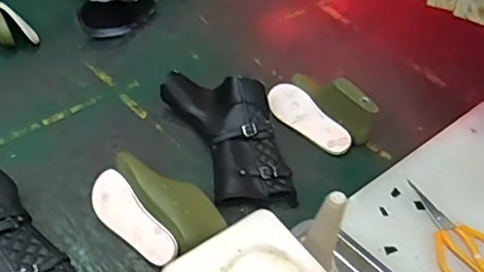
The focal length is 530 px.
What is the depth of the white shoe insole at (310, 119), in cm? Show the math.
Opposite edges: (269, 91), (351, 145)
Actual size ≈ 17.0 cm
Apparent size = √((351 - 269)² + (145 - 91)²) = 98 px
Depth = focal length · actual size / apparent size = 530 · 17.0 / 98 = 91.9 cm
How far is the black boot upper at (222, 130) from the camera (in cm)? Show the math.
Opposite edges: (177, 71), (221, 208)
Actual size ≈ 22.5 cm
Apparent size = √((221 - 177)² + (208 - 71)²) = 144 px
Depth = focal length · actual size / apparent size = 530 · 22.5 / 144 = 82.8 cm
